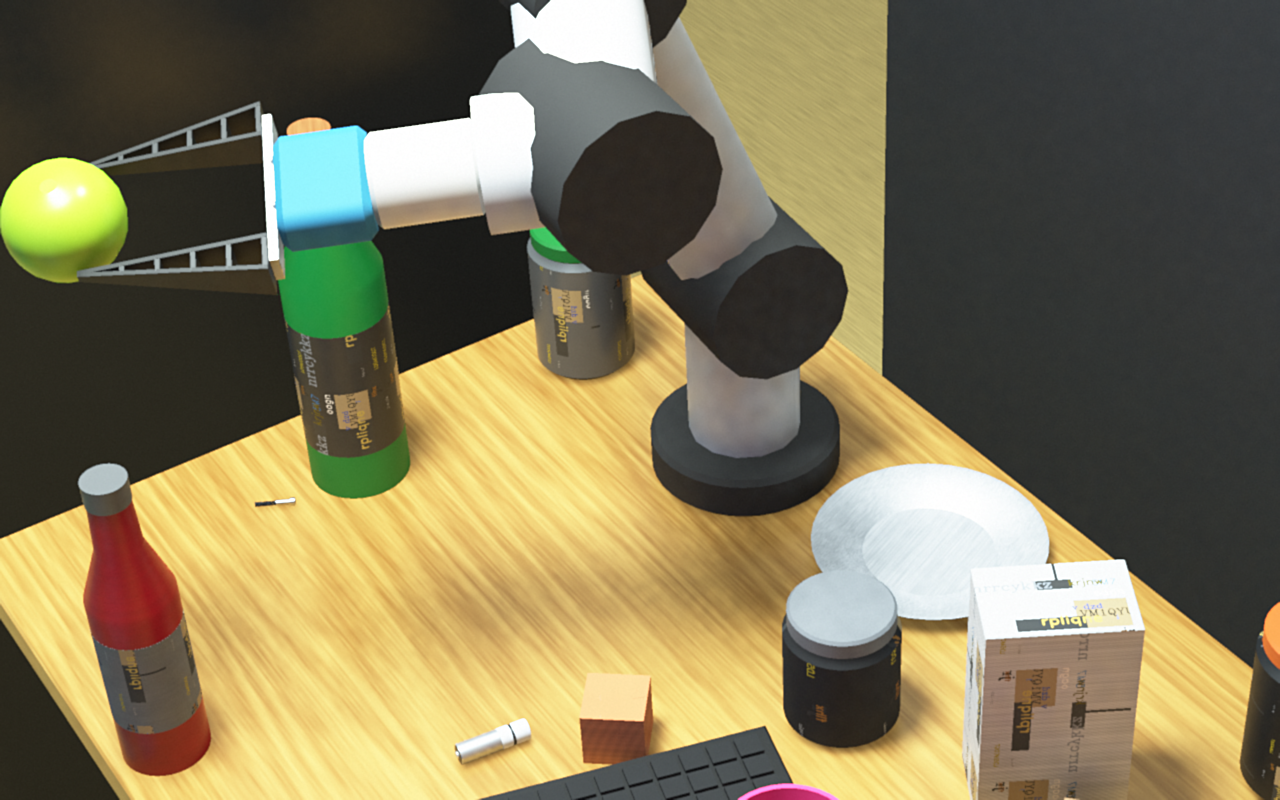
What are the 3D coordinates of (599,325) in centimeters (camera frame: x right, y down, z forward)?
(-3.2, -5.8, 188.6)

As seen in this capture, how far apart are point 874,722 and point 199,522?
54.7cm

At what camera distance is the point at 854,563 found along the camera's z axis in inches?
67.82

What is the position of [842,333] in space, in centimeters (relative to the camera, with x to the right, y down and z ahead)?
(29.7, -9.8, 355.1)

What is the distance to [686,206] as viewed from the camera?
4.708 feet

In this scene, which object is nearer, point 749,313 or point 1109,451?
point 749,313

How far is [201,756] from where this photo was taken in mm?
1612

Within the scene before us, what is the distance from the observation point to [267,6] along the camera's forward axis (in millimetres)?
1992

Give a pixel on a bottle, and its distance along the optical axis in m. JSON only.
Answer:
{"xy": [140, 635], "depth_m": 1.526}

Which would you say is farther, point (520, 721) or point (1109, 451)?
point (1109, 451)

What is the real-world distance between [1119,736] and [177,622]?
0.597 m

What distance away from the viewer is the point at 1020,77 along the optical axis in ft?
6.335

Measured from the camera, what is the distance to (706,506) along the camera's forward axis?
5.839 feet

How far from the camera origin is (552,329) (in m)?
1.895

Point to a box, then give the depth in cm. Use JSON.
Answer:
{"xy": [1051, 681], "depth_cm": 145.4}

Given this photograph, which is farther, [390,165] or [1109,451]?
[1109,451]

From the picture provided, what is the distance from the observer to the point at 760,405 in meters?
1.752

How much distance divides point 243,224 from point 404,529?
1.387ft

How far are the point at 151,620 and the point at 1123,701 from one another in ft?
1.986
